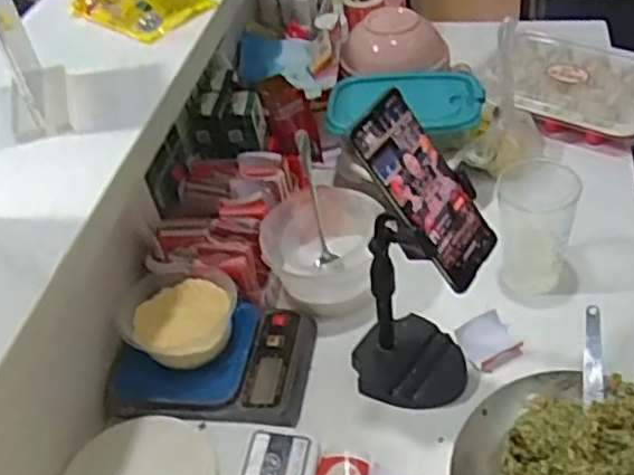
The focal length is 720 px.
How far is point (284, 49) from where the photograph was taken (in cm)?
109.8

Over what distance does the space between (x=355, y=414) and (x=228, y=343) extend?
15.0cm

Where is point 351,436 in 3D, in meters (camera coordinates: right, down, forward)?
(0.034, 0.195, 0.693)

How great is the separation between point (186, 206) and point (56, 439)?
0.313 metres

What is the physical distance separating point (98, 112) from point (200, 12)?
0.171 meters

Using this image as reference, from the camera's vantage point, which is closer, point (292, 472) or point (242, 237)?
point (292, 472)

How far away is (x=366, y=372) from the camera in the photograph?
73.4 cm

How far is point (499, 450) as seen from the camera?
628mm

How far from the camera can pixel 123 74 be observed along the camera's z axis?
2.317ft

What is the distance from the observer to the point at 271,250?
2.648ft

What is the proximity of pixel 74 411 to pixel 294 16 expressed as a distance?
69.9 centimetres

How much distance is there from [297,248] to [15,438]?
1.129ft

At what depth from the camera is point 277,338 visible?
771 millimetres

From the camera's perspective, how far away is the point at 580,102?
1039 mm

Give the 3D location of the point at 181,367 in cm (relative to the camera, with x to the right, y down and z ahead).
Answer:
(-13.5, 13.2, 73.9)

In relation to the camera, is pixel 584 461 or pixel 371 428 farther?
pixel 371 428

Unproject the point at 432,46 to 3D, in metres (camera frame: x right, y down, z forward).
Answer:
(0.163, -0.269, 1.011)

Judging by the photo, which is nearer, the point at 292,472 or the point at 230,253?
the point at 292,472

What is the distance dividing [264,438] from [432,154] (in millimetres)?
319

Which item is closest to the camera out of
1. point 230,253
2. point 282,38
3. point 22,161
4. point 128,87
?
point 22,161

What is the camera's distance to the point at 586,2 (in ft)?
5.745

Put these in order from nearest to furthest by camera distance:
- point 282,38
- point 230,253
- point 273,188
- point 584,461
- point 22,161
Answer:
point 584,461 → point 22,161 → point 230,253 → point 273,188 → point 282,38

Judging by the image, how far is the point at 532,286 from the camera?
0.802m
